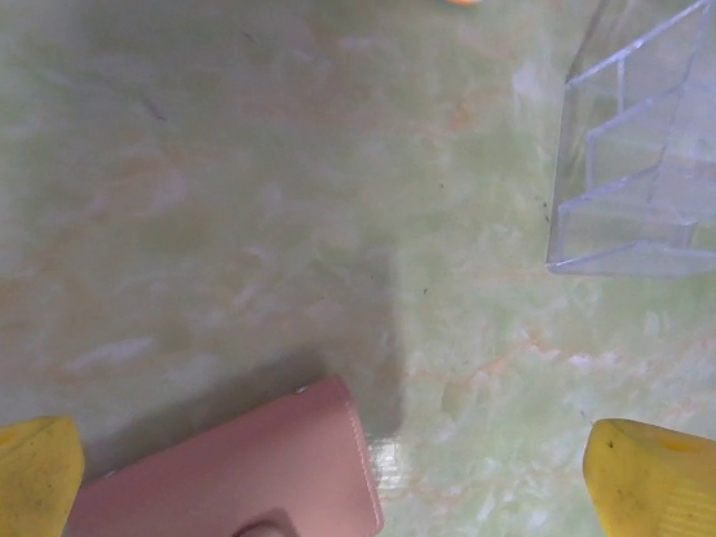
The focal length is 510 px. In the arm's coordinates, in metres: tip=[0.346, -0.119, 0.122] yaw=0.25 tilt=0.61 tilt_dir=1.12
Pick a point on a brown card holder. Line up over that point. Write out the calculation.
Brown card holder: pixel (272, 487)
Spot straight below the gripper: (218, 316)
Gap right in the image ≈ 0.014 m
Gap up in the image ≈ -0.061 m
Image right, in the arm's axes = (cos(yaw), sin(yaw)) = (cos(0.25), sin(0.25)) = (0.969, 0.247)
Image up, in the arm's axes = (-sin(yaw), cos(yaw)) = (-0.247, 0.969)
Move = gap right × image right + gap up × image up = 0.014 × (0.969, 0.247) + (-0.061) × (-0.247, 0.969) = (0.029, -0.056) m
Target = tip + move = (0.346, -0.119) + (0.029, -0.056) = (0.375, -0.175) m
Length of the move = √(0.029² + (-0.056)²) = 0.063 m
Lined up already (within 0.02 m)? 0.063 ≥ 0.02, so no
